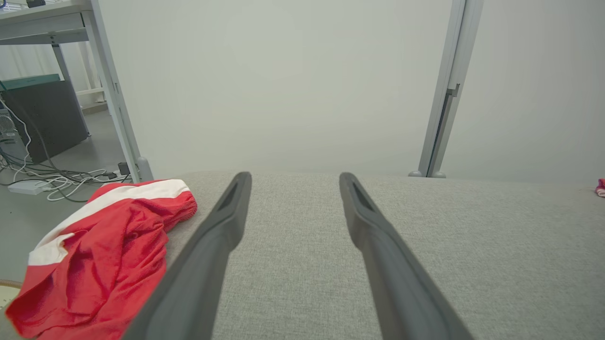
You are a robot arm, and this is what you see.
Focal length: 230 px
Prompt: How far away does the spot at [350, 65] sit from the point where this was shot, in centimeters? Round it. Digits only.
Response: 62

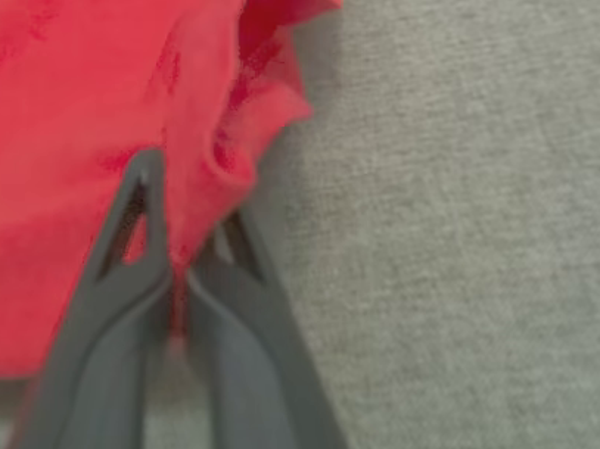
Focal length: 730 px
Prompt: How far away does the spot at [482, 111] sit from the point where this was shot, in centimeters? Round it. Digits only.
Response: 16

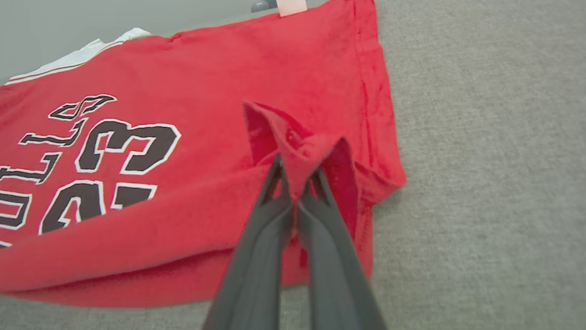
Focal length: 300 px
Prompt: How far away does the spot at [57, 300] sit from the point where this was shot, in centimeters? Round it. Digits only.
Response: 15

